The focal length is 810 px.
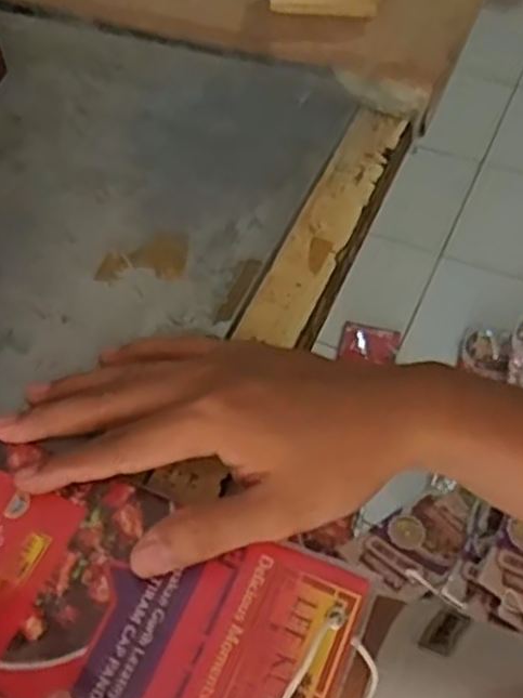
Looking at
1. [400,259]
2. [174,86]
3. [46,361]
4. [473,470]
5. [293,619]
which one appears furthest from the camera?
[400,259]

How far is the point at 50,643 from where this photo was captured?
1.066 ft

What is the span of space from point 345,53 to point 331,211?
0.479ft

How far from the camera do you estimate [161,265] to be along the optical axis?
1.452ft

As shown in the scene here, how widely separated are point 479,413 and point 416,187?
1743mm

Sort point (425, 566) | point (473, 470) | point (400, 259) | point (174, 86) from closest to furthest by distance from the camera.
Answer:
point (473, 470), point (174, 86), point (425, 566), point (400, 259)

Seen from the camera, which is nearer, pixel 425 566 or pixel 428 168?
pixel 425 566

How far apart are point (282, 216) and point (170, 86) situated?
148 millimetres

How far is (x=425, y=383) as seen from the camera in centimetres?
37.3

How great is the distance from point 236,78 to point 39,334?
23.8cm

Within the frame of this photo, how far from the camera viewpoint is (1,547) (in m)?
0.349

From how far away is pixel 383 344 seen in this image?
1.519 m

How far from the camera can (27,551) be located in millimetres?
347

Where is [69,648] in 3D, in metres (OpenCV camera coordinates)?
(-0.076, 0.119, 0.323)

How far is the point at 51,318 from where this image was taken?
0.428 m

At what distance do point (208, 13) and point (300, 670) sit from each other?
474mm

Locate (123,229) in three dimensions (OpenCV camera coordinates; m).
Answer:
(-0.080, -0.069, 0.461)

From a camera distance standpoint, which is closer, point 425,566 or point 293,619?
point 293,619

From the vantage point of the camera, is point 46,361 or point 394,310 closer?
point 46,361

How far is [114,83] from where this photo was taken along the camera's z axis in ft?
1.795

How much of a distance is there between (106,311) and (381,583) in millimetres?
871

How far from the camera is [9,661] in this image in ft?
1.053

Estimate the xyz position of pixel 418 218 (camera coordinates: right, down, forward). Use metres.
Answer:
(0.402, -0.338, 2.072)
